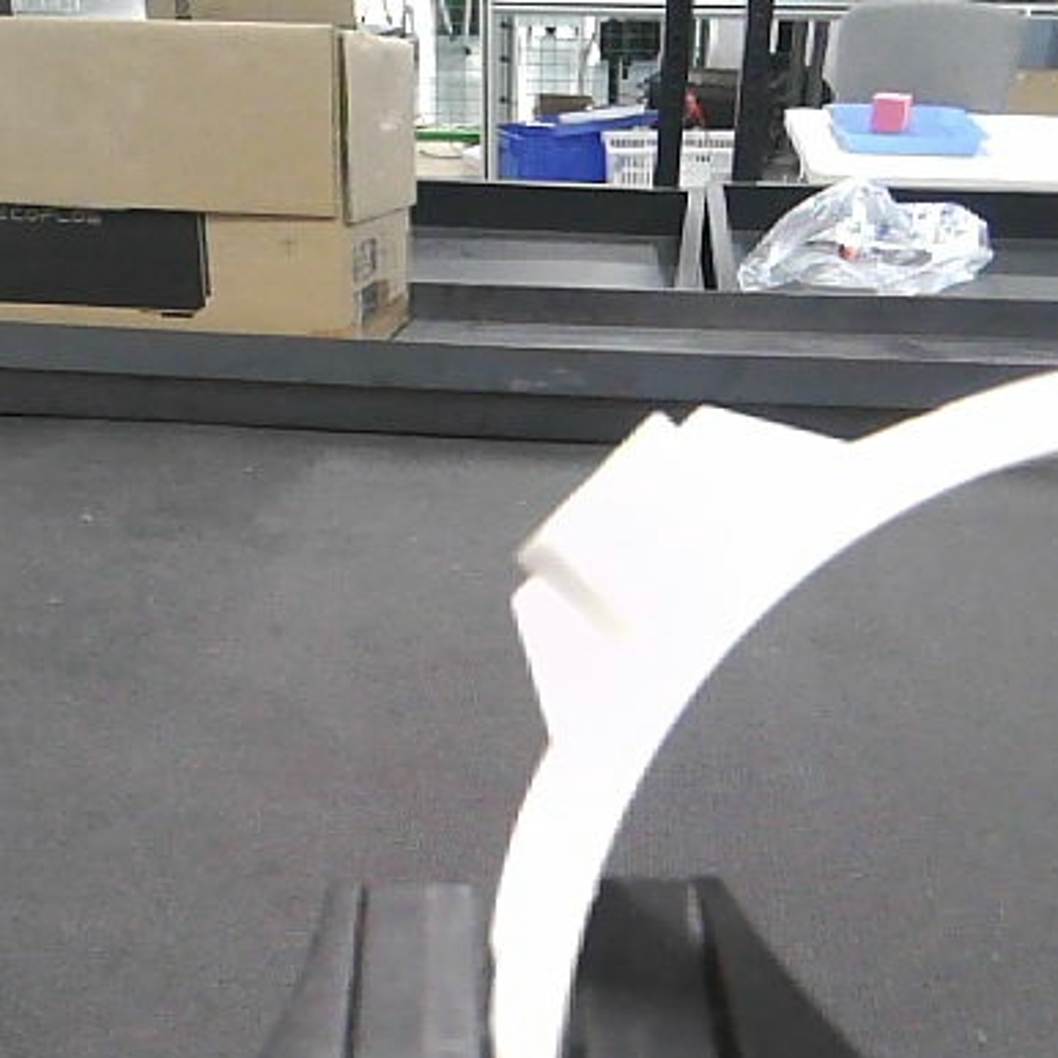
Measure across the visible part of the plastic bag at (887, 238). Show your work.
Real size ≈ 28.0 cm
Endpoints: (767, 234), (989, 242)
Apparent size = √((989 - 767)² + (242 - 234)²) = 222 px
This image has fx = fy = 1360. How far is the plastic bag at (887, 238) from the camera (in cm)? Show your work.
Depth = focal length × real size / apparent size = 1360 × 28.0 / 222 = 171.5 cm
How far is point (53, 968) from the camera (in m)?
0.566
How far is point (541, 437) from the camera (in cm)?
106.6
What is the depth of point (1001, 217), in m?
1.991
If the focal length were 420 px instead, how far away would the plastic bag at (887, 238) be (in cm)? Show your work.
Depth = focal length × real size / apparent size = 420 × 28.0 / 222 = 53.0 cm
